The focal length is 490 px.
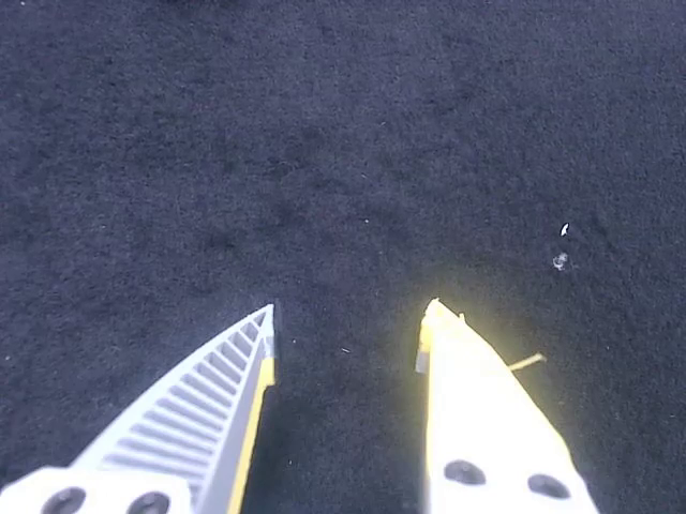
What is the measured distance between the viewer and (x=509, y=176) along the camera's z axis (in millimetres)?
224

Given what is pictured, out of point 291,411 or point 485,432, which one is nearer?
point 485,432

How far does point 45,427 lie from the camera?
0.14 m

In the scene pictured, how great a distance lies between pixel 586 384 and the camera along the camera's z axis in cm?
21.3

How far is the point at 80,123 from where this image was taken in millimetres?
162

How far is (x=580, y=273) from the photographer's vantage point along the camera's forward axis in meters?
0.23

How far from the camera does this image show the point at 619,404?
218mm

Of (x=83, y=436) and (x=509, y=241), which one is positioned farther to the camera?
(x=509, y=241)

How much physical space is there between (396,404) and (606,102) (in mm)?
201

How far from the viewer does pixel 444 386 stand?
0.325 ft

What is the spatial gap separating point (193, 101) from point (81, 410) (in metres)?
0.11

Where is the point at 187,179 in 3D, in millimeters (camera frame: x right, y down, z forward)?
(-50, -25, 169)

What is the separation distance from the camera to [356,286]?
18.4cm

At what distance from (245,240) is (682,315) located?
0.732 ft

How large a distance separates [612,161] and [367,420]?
7.37 inches

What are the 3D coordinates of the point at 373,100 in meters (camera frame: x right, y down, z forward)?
(0.018, -0.064, 0.206)

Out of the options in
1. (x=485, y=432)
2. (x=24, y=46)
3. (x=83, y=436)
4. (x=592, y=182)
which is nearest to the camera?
(x=485, y=432)

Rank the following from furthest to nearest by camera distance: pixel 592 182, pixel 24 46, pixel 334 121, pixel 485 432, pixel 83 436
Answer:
pixel 592 182
pixel 334 121
pixel 24 46
pixel 83 436
pixel 485 432

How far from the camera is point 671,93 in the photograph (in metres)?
0.29

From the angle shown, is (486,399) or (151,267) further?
(151,267)

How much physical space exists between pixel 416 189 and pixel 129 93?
0.11m

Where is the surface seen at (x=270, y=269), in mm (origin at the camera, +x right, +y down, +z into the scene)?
(-21, 7, 173)

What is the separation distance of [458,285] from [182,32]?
0.475ft
